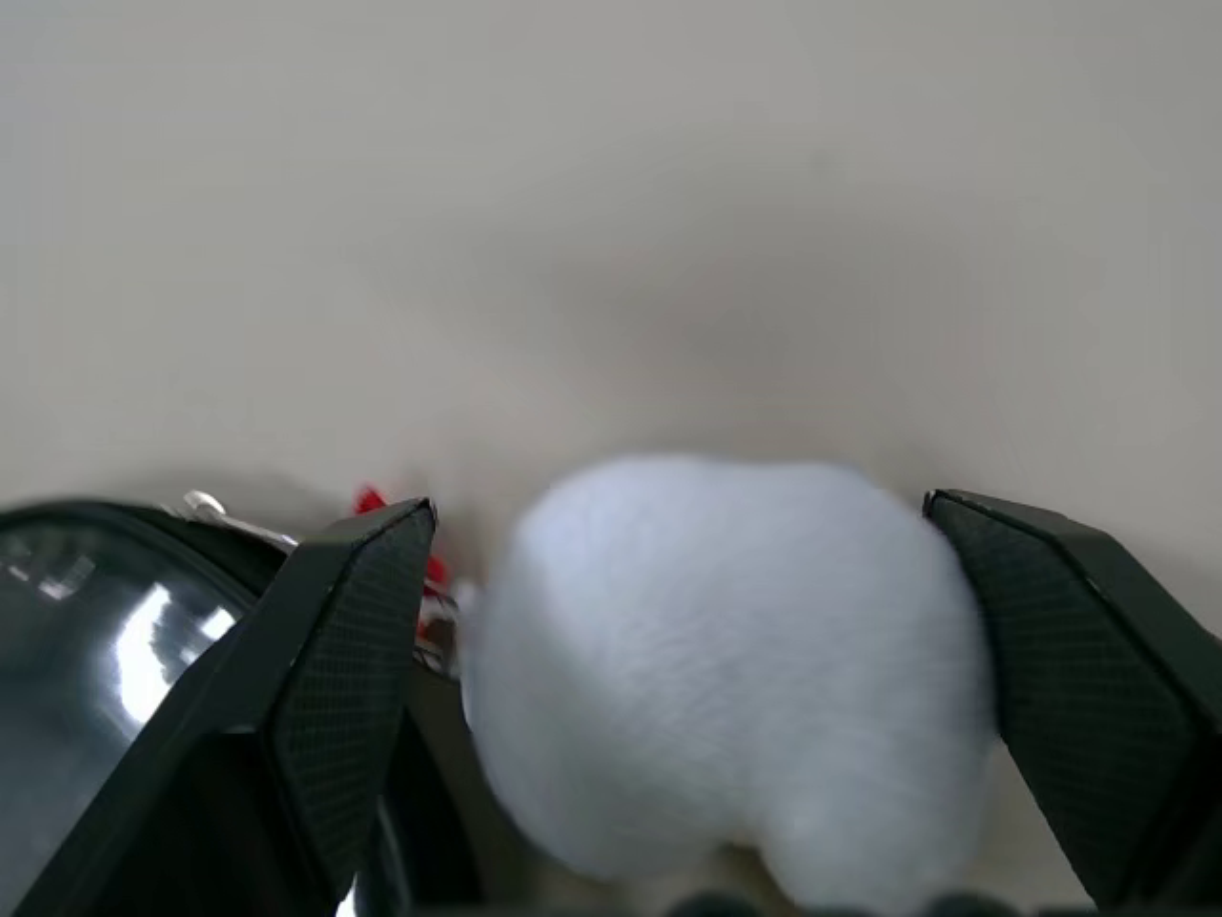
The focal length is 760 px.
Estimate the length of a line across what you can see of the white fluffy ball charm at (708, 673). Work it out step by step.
Physical size: about 6.1 cm
Edge pixels: (460, 647), (991, 704)
Size in pixels = sqrt((991 - 460)^2 + (704 - 647)^2) = 534 px
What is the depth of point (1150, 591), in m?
0.068
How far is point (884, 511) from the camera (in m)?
0.089
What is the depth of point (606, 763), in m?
0.079
